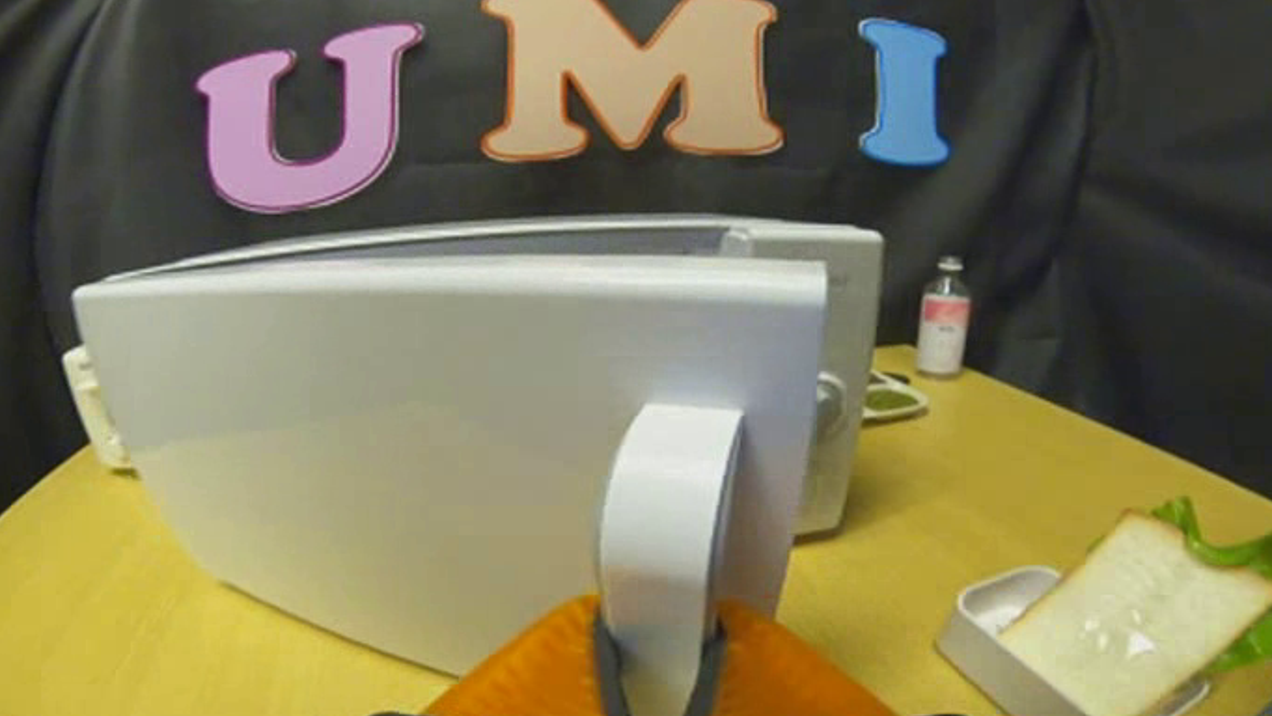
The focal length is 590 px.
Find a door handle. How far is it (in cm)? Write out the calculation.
Pixel: (668, 521)
Endpoints: (600, 555), (719, 578)
Span in the image = sqrt((719 - 600)**2 + (578 - 555)**2) = 121 px
Real span ~ 2.3 cm
Depth = focal length * real span / span in the image = 590 * 2.3 / 121 = 11.2 cm
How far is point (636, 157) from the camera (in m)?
0.687
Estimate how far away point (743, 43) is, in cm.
62.4
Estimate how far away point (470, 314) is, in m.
0.128
